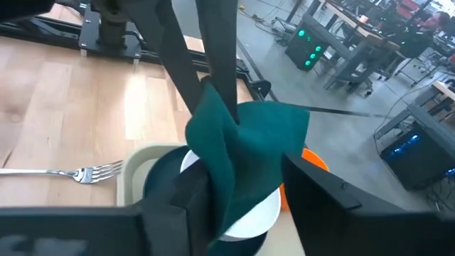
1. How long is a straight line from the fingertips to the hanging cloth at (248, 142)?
0.6 inches
